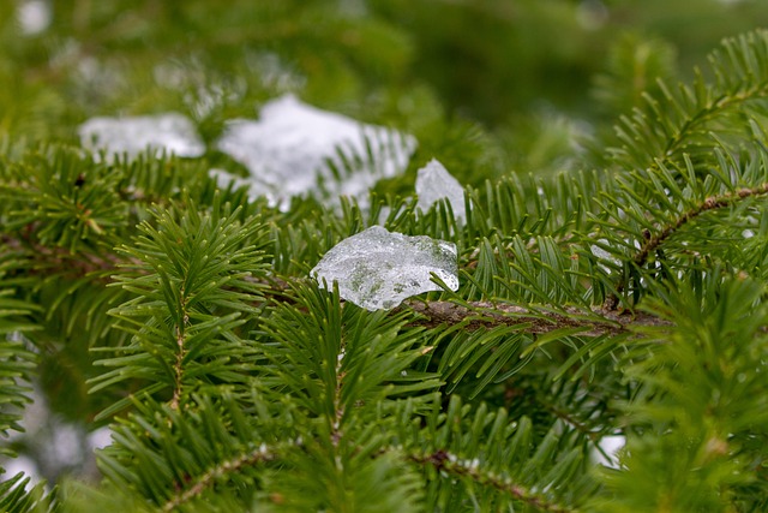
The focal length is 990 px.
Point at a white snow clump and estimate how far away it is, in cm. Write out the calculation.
Position in the image: (310, 153)
Opposite edges: (219, 148), (408, 155)
Span in pixels = √((408 - 219)² + (155 - 148)²) = 189 px
True span ≈ 7.5 cm
Depth = focal length · true span / span in pixels = 990 · 7.5 / 189 = 39.3 cm
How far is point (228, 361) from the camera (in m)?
0.256
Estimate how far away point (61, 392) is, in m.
0.359
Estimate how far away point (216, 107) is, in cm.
40.1
